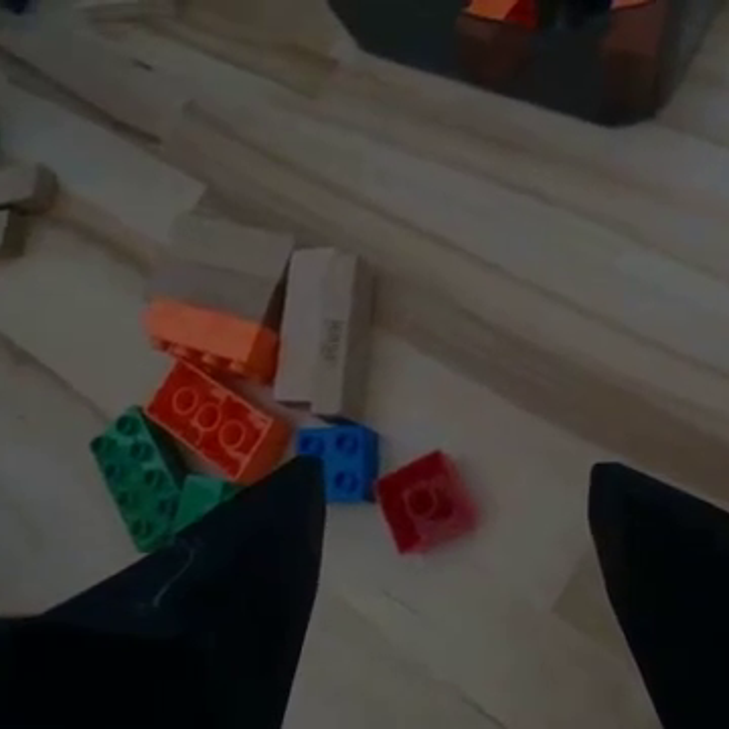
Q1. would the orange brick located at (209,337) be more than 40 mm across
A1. nope

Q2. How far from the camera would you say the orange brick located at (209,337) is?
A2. about 305 mm

